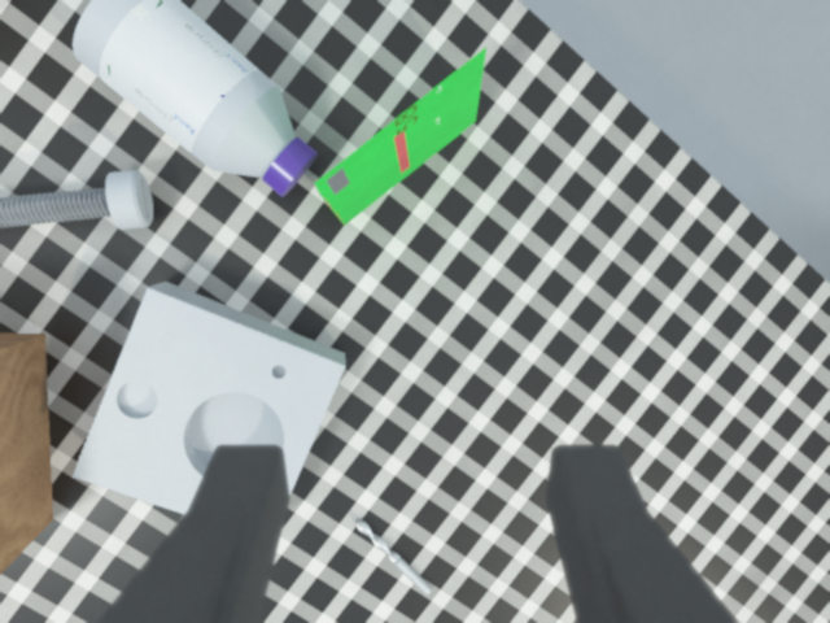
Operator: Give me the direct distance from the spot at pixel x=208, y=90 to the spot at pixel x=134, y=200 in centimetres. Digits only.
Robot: 7.2
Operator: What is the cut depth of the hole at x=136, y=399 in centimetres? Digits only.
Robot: 0.5
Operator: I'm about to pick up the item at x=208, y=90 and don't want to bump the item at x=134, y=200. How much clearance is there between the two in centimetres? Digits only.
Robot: 2.7
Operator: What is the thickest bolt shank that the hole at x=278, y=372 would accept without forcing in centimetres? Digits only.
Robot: 0.8
